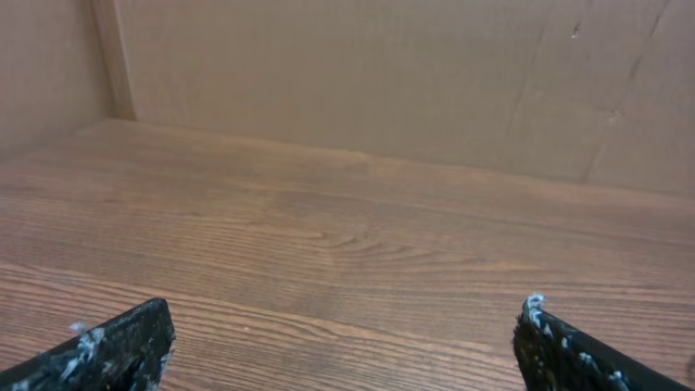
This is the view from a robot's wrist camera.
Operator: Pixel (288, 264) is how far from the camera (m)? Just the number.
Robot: 0.359
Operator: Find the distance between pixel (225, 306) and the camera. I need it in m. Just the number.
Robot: 0.306
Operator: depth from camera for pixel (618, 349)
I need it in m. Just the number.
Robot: 0.300
